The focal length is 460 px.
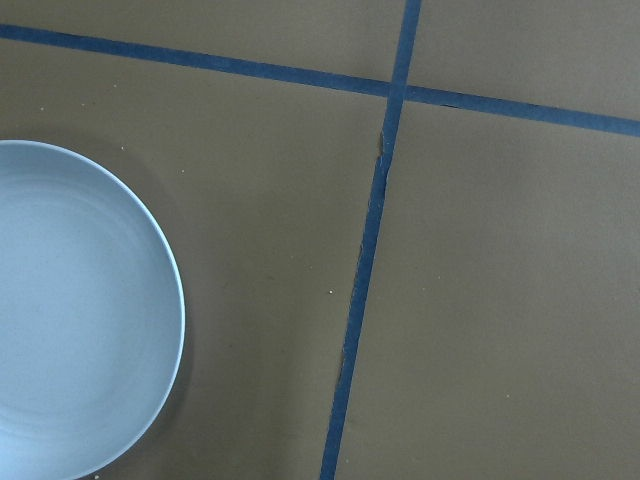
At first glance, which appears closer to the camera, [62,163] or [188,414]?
[62,163]

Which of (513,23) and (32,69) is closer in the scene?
(513,23)

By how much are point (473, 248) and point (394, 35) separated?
15.1cm

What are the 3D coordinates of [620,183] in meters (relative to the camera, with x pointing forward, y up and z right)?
(0.301, 0.036, 0.196)

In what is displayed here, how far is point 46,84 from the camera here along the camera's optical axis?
0.322m

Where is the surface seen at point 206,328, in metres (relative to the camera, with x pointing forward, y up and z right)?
(0.322, -0.063, -0.080)

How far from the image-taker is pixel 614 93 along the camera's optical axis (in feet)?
0.983

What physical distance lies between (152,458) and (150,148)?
218 mm

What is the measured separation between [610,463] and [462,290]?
152 mm

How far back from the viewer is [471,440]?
12.30 inches

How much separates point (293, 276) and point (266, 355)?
58 millimetres

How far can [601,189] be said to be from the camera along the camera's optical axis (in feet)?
0.992

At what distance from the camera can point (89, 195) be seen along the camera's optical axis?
12.23 inches

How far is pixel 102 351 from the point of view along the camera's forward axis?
317 mm

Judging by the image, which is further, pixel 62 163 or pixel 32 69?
pixel 32 69

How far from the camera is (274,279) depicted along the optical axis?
317 mm

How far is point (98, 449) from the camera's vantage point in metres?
0.304

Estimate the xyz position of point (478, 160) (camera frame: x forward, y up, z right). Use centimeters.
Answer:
(30.6, 5.2, 10.4)

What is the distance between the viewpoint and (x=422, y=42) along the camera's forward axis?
0.306 meters

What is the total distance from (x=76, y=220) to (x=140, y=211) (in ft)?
0.168

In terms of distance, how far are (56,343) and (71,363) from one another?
0.057 feet
